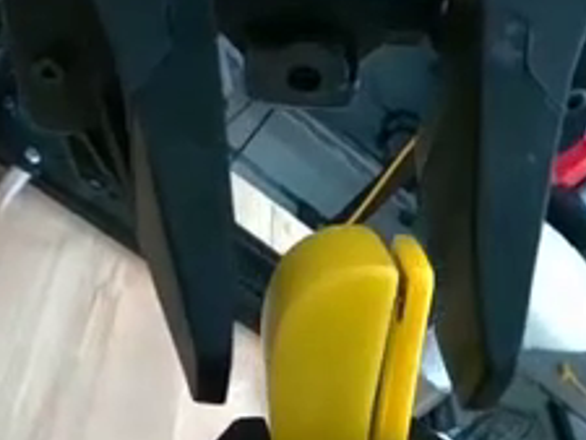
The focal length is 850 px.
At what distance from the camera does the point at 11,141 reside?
1.507ft

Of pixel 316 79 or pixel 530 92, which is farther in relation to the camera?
pixel 316 79

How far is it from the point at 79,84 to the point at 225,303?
0.196 feet

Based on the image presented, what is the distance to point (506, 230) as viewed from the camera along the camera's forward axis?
0.10 m

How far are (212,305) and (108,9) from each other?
41 millimetres

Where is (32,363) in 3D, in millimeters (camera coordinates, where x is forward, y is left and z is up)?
(376, 120, -66)

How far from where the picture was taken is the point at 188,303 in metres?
0.10

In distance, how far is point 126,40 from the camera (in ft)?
0.35

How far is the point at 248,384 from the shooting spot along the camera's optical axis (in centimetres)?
48.8

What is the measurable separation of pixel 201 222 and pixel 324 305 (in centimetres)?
2.2

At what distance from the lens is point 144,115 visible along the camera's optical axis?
102 millimetres

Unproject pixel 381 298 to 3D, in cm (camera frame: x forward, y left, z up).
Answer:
(8.3, -0.9, -0.8)

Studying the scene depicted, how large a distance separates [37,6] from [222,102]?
42mm

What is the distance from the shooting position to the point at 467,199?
0.11 meters

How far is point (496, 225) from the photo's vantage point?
10.4cm

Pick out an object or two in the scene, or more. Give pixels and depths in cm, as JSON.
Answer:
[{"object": "small yellow stapler", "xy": [345, 397], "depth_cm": 8.8}]

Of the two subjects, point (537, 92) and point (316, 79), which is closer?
point (537, 92)

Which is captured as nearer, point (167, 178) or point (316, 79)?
point (167, 178)
